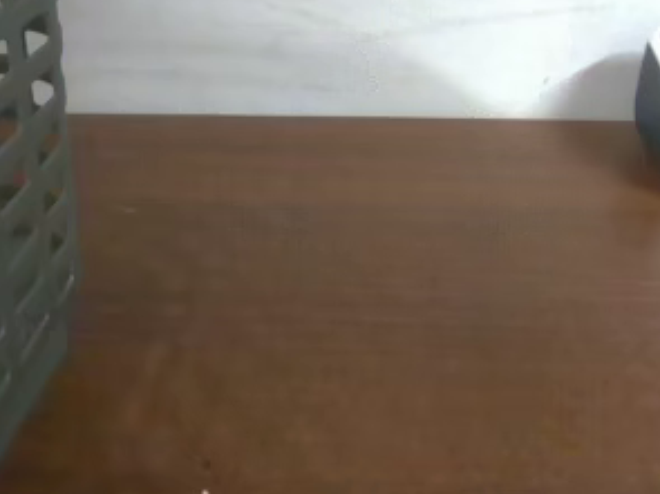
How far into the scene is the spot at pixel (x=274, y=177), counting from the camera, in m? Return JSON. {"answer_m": 0.527}
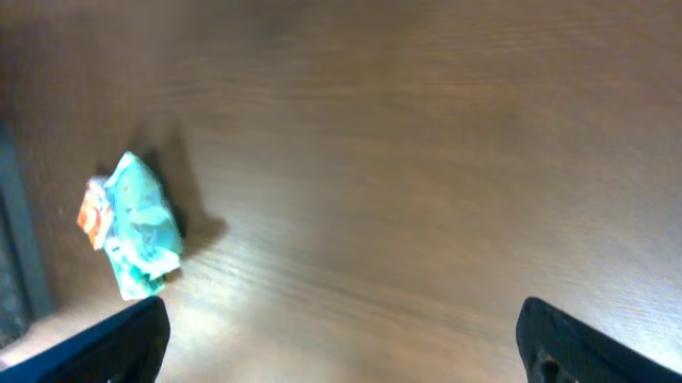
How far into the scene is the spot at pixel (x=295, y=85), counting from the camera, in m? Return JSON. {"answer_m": 0.268}
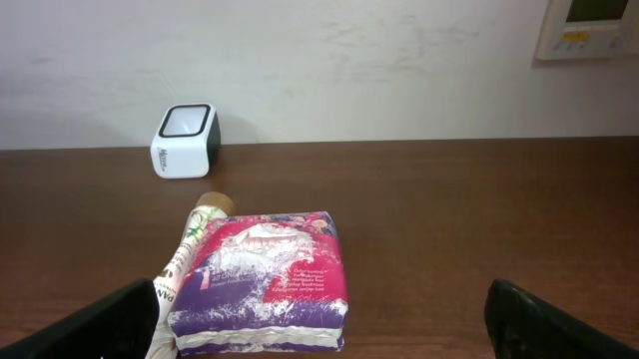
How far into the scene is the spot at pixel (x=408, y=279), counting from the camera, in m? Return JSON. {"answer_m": 0.321}
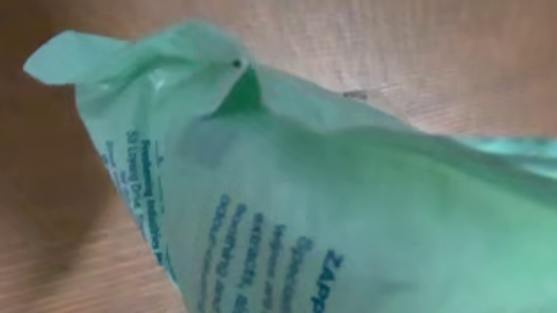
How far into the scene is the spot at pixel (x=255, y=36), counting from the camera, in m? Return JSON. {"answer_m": 0.151}
